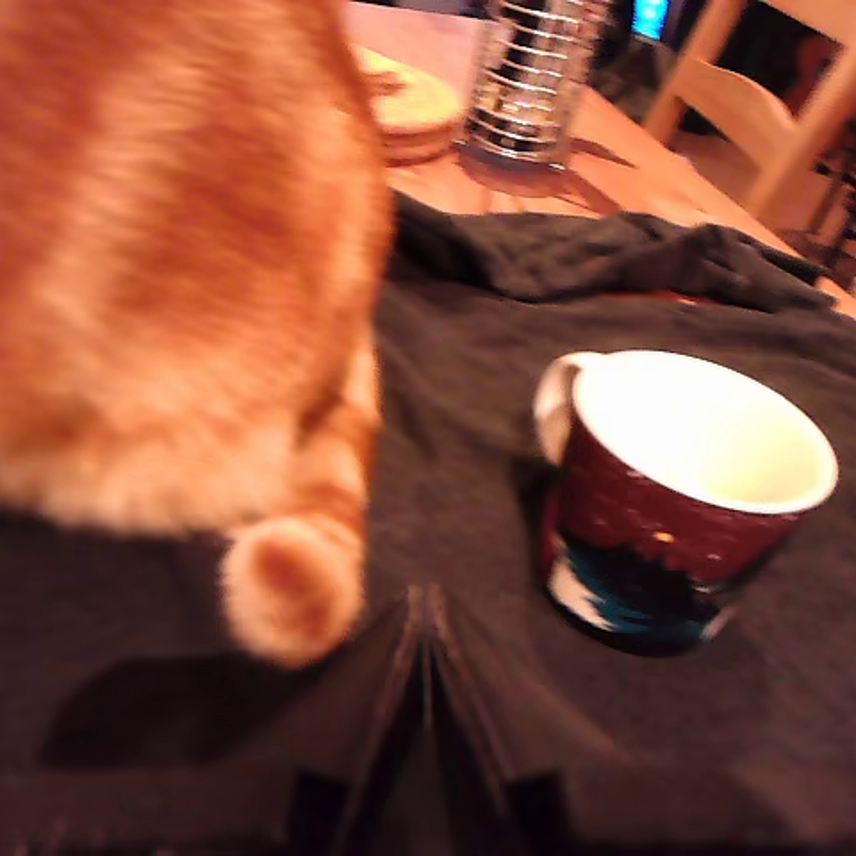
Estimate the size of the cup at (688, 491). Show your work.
Physical size ≈ 10.1 cm
Edge pixels: (680, 354), (697, 643)
Size in the image = √((697 − 680)² + (643 − 354)²) = 289 px
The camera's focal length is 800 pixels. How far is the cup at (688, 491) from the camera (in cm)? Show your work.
Distance from the camera = focal length × physical size / size in the image = 800 × 10.1 / 289 = 28.0 cm
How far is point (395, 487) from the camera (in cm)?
32.3
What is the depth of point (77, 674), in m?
0.236
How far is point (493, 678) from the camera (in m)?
0.095
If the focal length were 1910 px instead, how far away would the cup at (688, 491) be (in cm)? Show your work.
Distance from the camera = focal length × physical size / size in the image = 1910 × 10.1 / 289 = 66.8 cm
